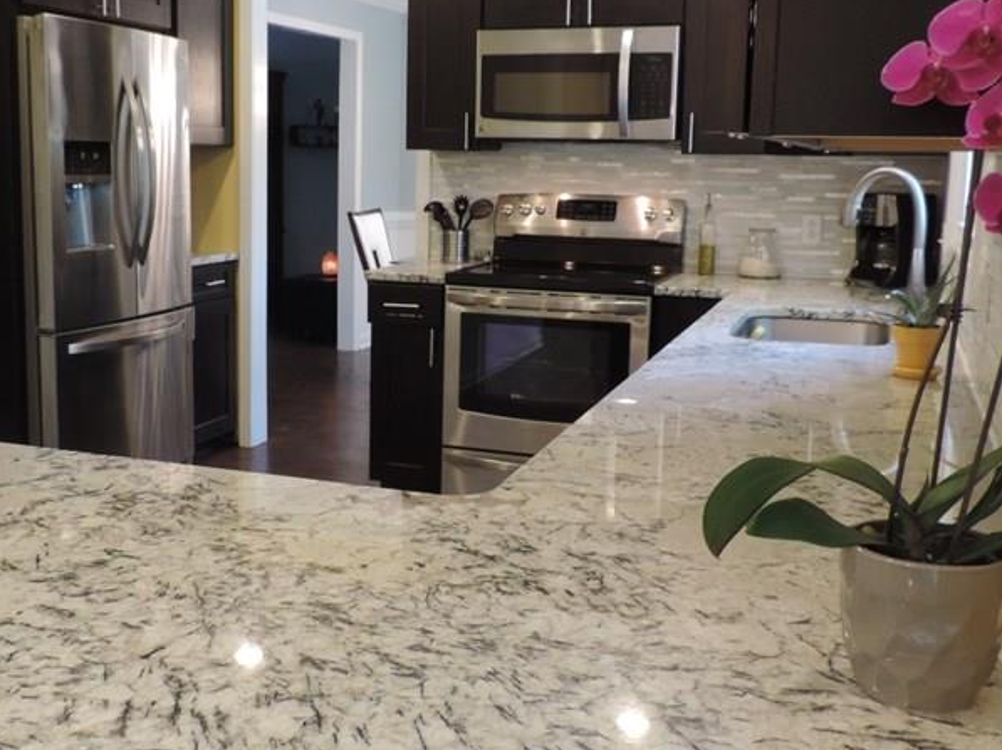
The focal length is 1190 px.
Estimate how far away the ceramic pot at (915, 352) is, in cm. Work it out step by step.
Edge pixels: (915, 324), (915, 381)
True size ≈ 11.7 cm
Apparent size = 381 - 324 = 57 px
Distance from the camera = focal length * true size / apparent size = 1190 * 11.7 / 57 = 244.3 cm
